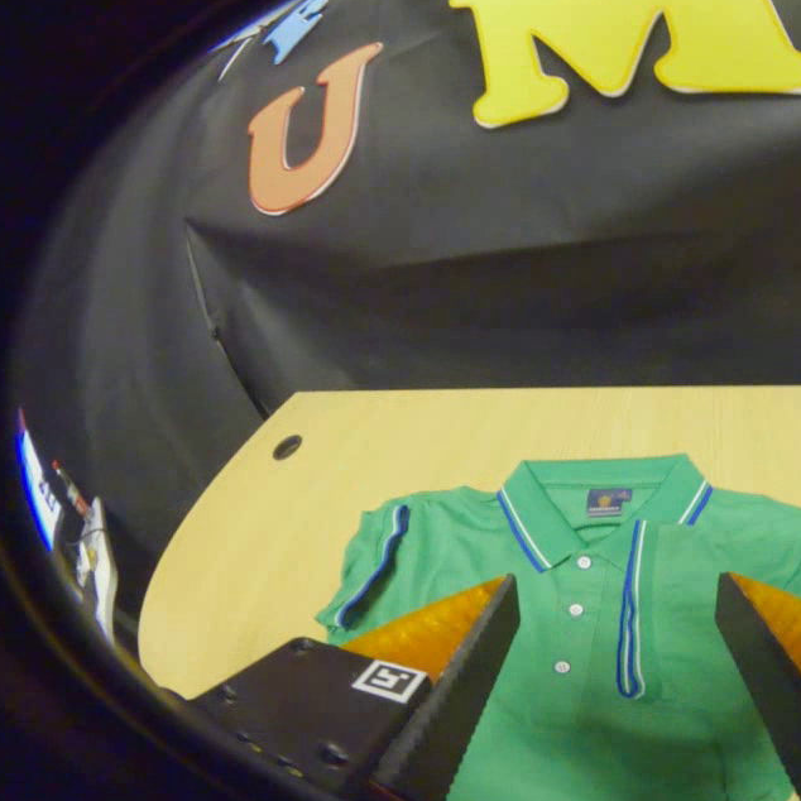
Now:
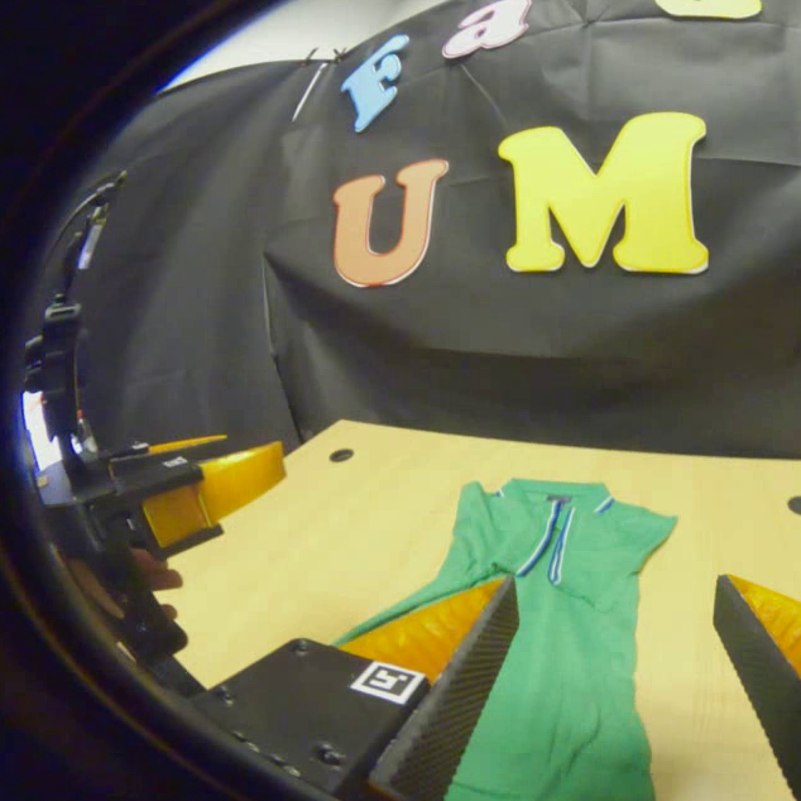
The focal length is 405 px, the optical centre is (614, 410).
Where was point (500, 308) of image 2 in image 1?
[475, 188]
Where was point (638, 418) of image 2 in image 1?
[723, 332]
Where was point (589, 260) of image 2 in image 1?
[612, 87]
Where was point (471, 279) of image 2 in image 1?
[425, 159]
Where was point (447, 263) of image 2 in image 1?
[386, 146]
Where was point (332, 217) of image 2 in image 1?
[246, 150]
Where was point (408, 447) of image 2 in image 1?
[373, 421]
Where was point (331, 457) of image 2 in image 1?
[275, 453]
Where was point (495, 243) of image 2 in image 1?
[455, 101]
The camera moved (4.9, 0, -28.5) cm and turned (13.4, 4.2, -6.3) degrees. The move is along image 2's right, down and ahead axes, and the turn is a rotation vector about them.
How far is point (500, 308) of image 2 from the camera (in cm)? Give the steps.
Same point in image 1: (475, 188)
Lens distortion: too large to triangulate
Estimated depth ≈ 68.5 cm
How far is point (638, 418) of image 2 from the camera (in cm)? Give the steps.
Same point in image 1: (723, 332)
Lens distortion: too large to triangulate
Estimated depth ≈ 73.4 cm
